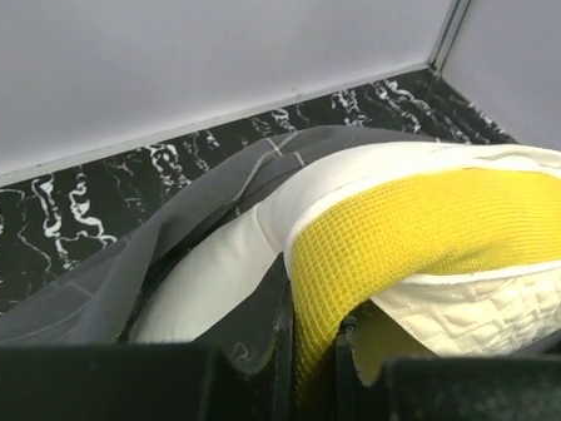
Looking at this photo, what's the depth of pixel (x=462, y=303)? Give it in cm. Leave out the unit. 14.5
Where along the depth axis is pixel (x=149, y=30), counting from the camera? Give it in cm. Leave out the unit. 65.8
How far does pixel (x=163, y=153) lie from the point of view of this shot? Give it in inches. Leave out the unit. 29.5
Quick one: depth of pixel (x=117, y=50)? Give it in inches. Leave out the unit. 25.8
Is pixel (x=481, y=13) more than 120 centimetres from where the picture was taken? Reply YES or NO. NO
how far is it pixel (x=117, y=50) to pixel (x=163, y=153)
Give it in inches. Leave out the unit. 6.3
